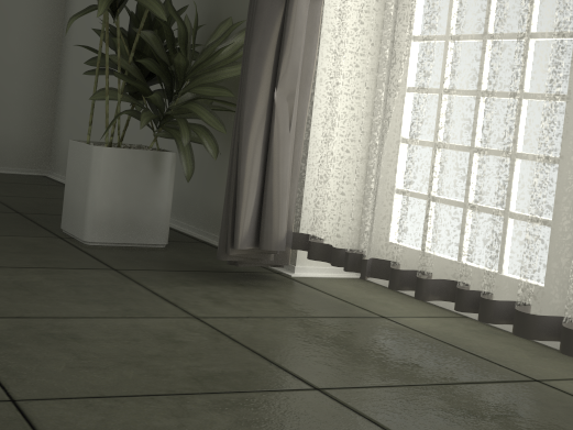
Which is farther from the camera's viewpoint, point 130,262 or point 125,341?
point 130,262

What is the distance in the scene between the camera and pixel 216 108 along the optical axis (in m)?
3.58

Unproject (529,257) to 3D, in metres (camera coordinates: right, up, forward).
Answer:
(0.54, -0.09, 2.23)

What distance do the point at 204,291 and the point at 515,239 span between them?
3.05 ft

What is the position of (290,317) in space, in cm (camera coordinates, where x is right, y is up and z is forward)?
(1, -27, 263)

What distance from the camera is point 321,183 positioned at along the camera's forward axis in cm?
301

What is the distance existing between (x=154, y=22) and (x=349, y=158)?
49.0 inches

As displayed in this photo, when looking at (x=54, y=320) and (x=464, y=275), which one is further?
(x=464, y=275)

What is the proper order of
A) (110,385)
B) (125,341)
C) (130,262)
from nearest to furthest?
(110,385), (125,341), (130,262)

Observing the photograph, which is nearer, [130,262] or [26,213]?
[130,262]

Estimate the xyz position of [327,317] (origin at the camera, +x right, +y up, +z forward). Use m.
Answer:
(0.11, -0.28, 2.69)

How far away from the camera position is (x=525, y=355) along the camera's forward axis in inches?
99.0

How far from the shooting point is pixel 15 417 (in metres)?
1.59

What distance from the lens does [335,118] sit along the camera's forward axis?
2.98 m

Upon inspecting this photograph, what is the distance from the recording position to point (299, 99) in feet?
10.1

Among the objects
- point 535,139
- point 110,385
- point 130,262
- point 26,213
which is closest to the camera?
point 110,385

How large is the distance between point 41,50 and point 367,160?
3.46m

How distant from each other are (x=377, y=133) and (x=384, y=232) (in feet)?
0.96

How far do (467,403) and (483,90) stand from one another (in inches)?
33.9

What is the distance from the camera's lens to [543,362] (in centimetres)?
247

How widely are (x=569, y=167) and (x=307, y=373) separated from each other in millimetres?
730

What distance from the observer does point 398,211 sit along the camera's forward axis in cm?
265

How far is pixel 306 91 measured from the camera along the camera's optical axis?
121 inches
